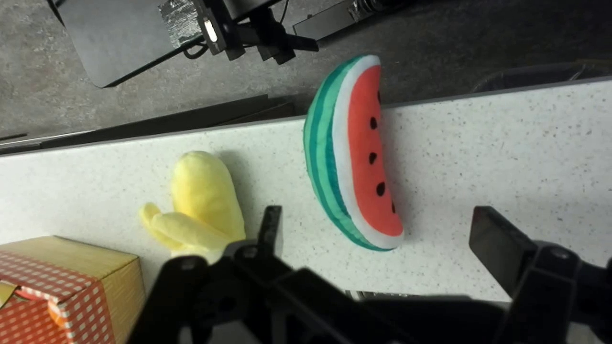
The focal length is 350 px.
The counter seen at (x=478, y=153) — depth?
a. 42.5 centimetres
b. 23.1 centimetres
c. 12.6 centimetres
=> b.
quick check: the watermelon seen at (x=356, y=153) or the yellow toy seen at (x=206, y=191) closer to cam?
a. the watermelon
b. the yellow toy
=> a.
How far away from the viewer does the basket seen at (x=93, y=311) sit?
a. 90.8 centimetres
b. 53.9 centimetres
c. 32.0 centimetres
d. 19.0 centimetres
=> c.
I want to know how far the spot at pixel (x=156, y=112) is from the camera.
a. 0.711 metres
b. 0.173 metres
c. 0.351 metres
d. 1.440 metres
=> d.
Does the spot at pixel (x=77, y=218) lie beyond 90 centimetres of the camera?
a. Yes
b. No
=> b.
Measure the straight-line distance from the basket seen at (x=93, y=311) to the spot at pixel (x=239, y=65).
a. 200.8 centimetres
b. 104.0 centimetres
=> b.
